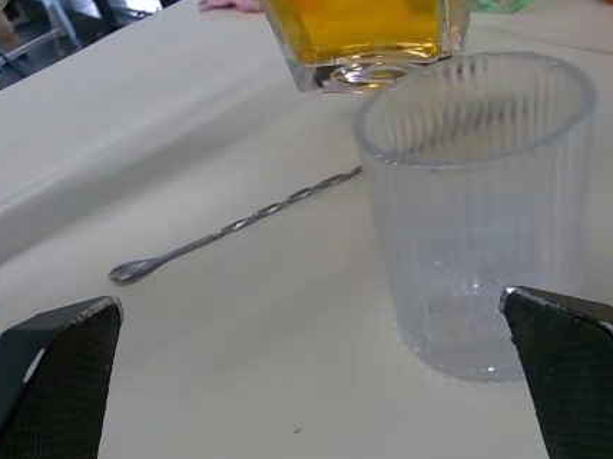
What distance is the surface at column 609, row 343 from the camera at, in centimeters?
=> about 7.5 centimetres
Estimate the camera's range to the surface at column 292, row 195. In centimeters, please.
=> about 32.8 centimetres
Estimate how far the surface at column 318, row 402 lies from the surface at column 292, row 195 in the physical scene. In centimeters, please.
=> about 14.5 centimetres
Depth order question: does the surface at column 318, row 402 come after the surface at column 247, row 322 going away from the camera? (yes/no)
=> no
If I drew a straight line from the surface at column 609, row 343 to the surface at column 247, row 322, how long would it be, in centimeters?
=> about 19.4 centimetres
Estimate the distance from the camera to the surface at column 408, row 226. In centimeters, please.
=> about 17.3 centimetres
